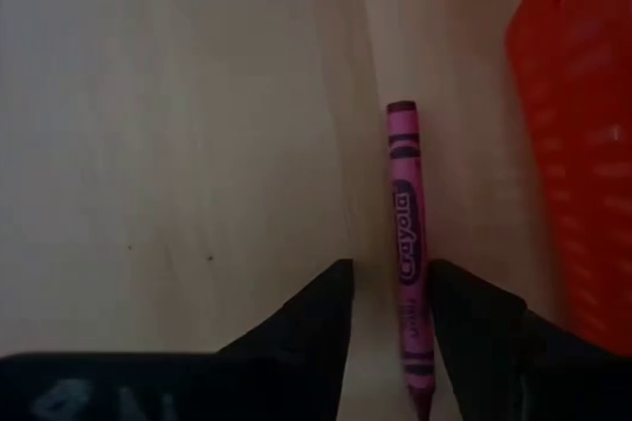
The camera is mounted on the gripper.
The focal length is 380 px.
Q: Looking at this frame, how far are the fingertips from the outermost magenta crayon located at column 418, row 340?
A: It's 1.8 cm.
